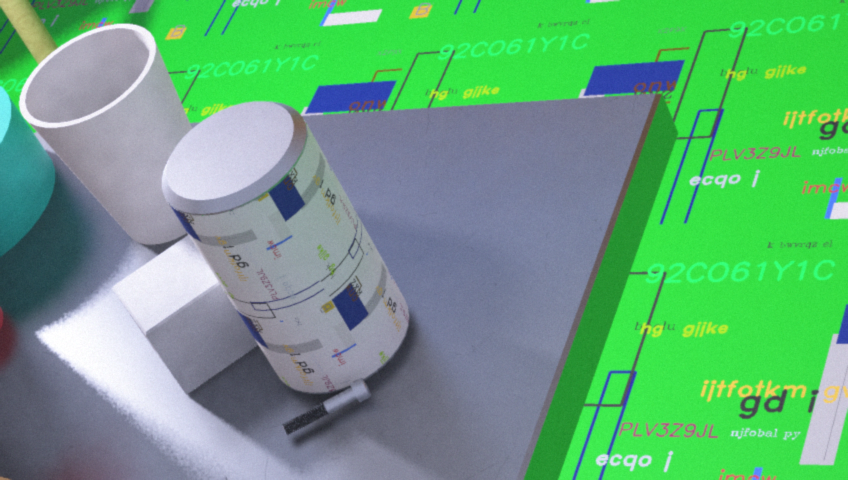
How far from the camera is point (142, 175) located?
103.2 centimetres

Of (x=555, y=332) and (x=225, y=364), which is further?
(x=225, y=364)

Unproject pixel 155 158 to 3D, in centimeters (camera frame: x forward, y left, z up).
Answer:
(103.0, 12.9, 3.9)

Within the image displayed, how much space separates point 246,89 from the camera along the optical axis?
238.2cm

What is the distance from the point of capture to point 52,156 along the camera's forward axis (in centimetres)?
116.0

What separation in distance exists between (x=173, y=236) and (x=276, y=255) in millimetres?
192

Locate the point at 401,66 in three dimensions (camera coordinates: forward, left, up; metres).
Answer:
(2.302, 0.024, 0.186)

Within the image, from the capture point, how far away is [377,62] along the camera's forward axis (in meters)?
2.324

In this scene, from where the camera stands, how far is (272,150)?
87.5 cm

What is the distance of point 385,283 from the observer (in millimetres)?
933

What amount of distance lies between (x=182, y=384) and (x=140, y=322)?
0.121 ft

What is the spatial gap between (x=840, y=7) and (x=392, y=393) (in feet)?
4.179

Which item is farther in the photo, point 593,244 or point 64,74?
point 64,74

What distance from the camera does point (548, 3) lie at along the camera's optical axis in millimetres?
2282

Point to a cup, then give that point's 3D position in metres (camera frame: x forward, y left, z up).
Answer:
(117,133), at (1.011, 0.144, 0.050)

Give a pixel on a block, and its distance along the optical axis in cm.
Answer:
(185, 315), 95.7 cm

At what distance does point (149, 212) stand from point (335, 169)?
0.306ft

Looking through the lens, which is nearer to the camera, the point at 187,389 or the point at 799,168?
the point at 187,389

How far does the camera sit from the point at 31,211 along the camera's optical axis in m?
1.118
